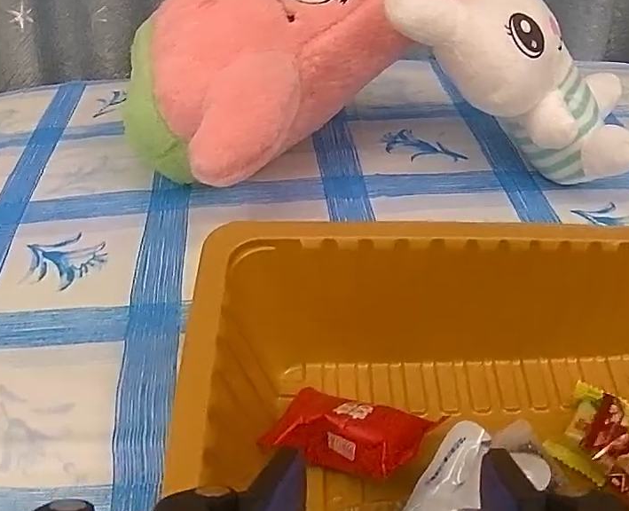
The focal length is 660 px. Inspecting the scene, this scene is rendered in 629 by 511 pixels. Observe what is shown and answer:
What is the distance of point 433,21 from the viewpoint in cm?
35.6

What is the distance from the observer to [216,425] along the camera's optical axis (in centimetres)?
22.1

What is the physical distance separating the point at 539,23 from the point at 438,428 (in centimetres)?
25.2

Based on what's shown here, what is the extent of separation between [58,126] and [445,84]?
1.083ft

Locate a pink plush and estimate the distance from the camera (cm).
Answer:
(272, 78), 36.5 cm

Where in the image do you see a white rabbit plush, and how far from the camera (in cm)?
(530,69), 36.4 cm

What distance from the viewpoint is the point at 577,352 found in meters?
0.305

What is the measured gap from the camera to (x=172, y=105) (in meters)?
0.371

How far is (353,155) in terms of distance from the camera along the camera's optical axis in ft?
1.520

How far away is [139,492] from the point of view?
0.854 feet

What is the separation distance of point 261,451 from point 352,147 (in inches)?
10.62

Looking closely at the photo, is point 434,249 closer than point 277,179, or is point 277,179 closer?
point 434,249

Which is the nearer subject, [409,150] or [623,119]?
[409,150]

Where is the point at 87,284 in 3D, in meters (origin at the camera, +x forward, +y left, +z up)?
(0.360, 0.129, -0.015)

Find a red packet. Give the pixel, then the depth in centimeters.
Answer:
[348, 442], 24.6 centimeters

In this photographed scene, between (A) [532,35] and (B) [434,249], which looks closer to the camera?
(B) [434,249]

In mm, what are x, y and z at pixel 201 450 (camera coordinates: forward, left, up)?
(203, 37, -61)

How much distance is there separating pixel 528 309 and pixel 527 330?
0.012 m

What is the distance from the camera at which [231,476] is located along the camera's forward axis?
22.2cm

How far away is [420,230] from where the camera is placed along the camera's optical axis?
281mm
